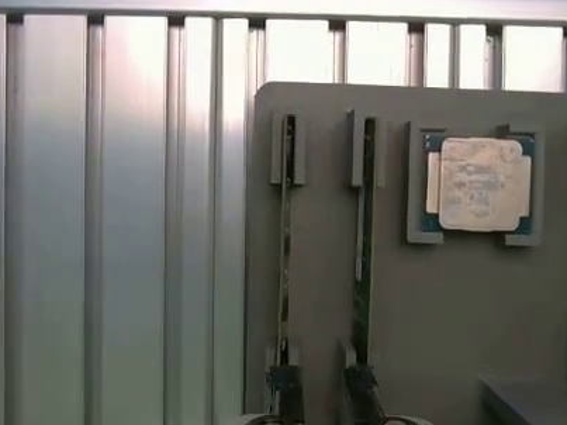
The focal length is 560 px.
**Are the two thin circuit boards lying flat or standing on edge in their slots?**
Standing on edge

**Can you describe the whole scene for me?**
A grey fixture sits on a shiny, ribbed metal surface. It holds two thin green circuit boards standing on edge side by side, and a square processor chip with a silver top to their right. Two dark gripper fingertips reach in from the bottom of the view.

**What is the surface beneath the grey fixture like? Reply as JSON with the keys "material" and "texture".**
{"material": "metal", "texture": "ribbed, with long parallel grooves"}

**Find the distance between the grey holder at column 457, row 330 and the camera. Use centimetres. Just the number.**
27.2

